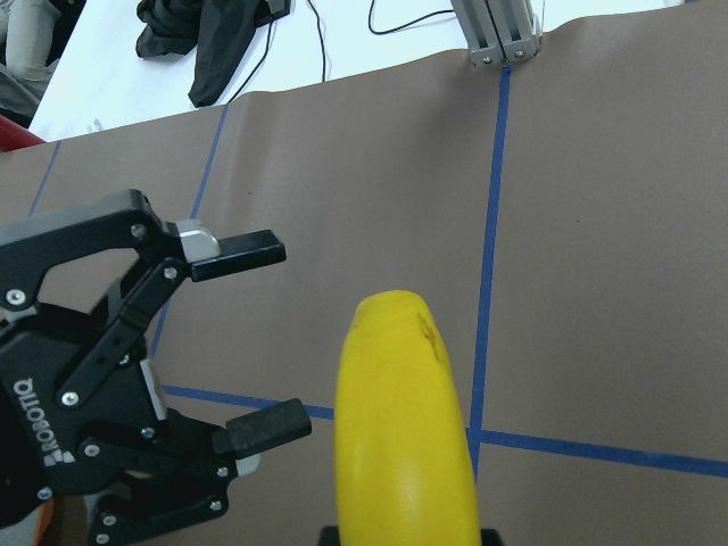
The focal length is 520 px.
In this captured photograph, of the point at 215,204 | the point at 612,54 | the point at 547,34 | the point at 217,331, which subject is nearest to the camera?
the point at 612,54

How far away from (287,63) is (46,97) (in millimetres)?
739

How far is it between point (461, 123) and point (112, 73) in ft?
3.067

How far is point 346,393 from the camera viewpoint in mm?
155

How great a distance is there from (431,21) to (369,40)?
0.337 feet

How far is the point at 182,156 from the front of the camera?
0.746 meters

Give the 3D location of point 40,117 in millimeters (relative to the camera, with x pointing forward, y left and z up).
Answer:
(1233, 764, 362)

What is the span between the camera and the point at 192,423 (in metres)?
0.251

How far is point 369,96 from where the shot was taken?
24.24 inches

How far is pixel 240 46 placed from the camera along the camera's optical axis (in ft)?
3.103

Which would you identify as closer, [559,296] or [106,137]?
[559,296]

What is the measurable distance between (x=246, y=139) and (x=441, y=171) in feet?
0.965

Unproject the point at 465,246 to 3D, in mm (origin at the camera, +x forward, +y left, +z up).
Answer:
(486, -94, 23)

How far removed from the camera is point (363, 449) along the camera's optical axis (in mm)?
140

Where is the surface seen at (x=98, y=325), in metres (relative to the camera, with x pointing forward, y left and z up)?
(0.207, 0.105, -0.022)

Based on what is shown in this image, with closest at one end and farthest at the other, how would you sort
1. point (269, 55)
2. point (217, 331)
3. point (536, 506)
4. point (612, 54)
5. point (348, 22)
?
point (536, 506)
point (612, 54)
point (217, 331)
point (348, 22)
point (269, 55)

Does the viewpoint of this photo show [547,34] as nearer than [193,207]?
Yes

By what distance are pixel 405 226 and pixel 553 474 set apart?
0.258 metres

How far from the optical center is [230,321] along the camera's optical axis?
0.587m

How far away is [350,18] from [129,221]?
77.2cm

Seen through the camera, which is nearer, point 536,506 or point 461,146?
point 536,506

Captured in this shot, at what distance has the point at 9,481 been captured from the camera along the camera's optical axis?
0.690ft

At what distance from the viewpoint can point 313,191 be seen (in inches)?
23.66
